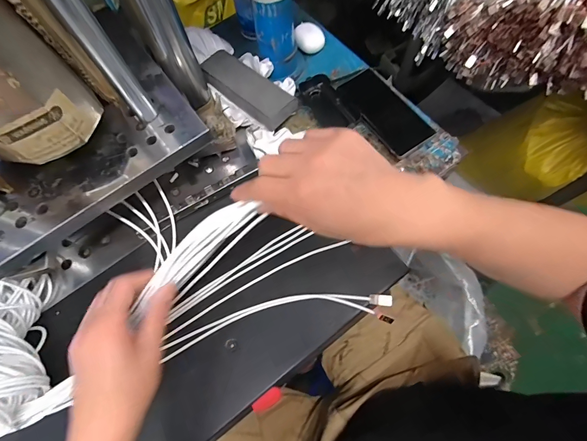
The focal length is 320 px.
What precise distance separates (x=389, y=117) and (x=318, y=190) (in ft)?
1.119

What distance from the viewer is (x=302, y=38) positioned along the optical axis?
527 mm

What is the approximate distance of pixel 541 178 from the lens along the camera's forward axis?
82.4cm

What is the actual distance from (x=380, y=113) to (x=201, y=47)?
1.011 ft

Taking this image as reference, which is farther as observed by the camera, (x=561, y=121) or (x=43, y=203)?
(x=561, y=121)

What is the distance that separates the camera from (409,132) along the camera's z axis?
0.497 m

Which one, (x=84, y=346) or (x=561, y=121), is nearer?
(x=84, y=346)

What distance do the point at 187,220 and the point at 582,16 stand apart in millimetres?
648

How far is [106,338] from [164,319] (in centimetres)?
5.2

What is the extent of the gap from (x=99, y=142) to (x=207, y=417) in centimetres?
39.4

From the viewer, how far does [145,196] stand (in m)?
0.431

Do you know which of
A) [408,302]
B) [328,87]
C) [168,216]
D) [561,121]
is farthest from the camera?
[561,121]

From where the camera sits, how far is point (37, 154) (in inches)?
12.18

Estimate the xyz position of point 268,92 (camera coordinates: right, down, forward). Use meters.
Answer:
(-0.037, -0.191, 0.474)

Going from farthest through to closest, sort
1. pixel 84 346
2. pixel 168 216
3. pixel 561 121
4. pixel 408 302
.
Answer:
1. pixel 561 121
2. pixel 408 302
3. pixel 168 216
4. pixel 84 346

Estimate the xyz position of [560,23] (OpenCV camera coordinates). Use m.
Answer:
(0.397, -0.292, 0.474)

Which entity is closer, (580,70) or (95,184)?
(95,184)

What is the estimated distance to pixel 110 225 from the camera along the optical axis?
44.0 centimetres

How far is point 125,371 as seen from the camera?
0.264 metres

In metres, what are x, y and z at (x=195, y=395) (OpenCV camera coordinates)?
(-0.139, 0.248, 0.454)

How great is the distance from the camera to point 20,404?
13.91 inches

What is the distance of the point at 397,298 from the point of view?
1.828ft

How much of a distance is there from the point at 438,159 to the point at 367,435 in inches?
15.04
